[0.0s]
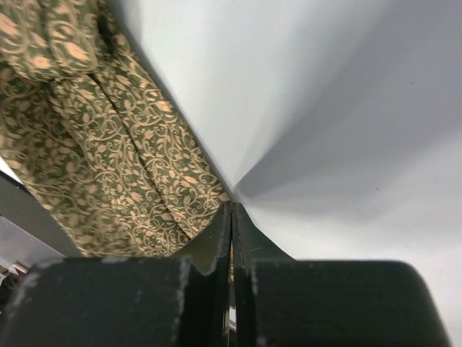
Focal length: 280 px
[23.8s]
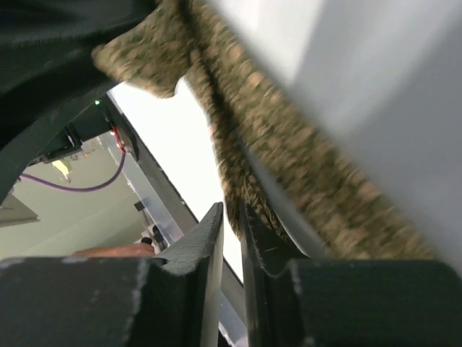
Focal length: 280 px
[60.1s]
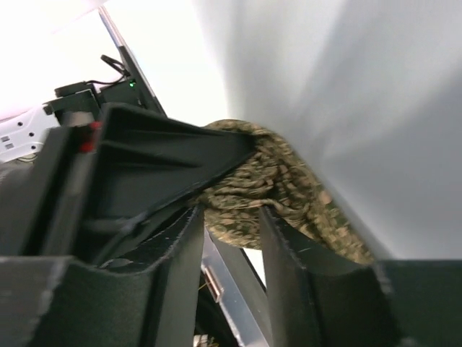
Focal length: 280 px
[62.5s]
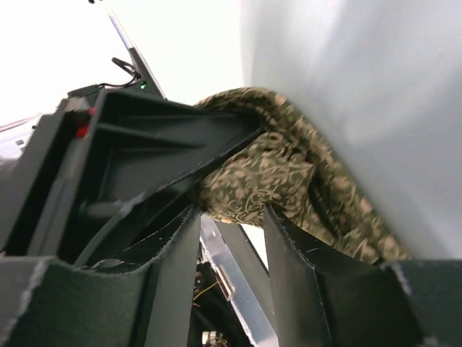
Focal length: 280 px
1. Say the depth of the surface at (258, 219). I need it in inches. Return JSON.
{"answer_in": 5.8}
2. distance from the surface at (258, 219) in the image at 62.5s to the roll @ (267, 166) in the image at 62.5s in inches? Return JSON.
{"answer_in": 1.2}
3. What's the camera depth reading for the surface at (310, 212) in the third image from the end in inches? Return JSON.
{"answer_in": 5.2}
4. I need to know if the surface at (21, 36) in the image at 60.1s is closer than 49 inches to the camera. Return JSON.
{"answer": true}
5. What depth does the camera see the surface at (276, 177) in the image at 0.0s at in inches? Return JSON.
{"answer_in": 5.6}
